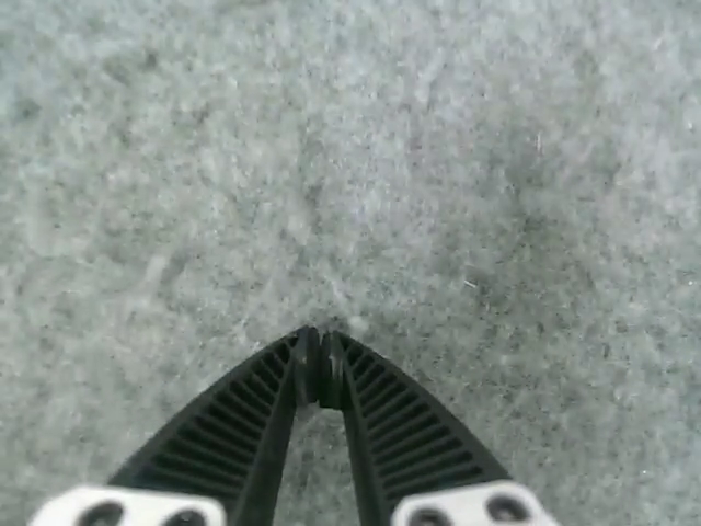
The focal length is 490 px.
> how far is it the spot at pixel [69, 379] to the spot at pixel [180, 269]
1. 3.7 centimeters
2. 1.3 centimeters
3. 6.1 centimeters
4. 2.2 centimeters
1
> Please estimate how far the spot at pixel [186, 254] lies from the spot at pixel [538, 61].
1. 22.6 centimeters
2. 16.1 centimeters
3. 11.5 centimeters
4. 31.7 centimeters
3
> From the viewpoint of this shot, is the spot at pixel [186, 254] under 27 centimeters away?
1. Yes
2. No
1
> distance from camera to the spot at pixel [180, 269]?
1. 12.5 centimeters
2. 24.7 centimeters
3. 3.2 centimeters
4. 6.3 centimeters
1
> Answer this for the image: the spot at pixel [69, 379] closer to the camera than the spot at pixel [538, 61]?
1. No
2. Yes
2
